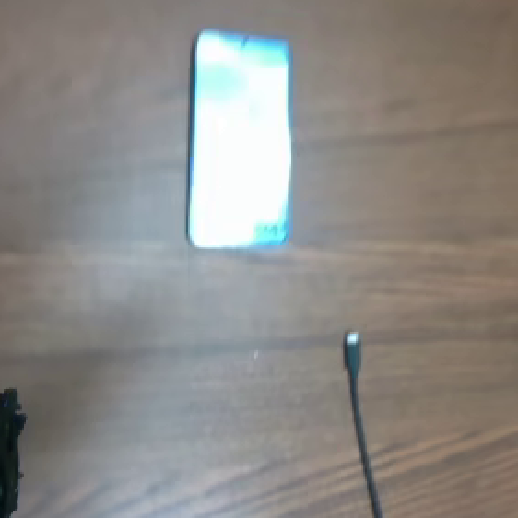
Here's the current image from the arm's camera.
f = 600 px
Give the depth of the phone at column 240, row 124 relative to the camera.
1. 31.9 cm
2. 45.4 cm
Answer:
2
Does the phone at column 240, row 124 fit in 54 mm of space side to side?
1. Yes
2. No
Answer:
2
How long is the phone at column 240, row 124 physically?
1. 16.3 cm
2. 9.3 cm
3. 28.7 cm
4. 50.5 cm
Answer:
1
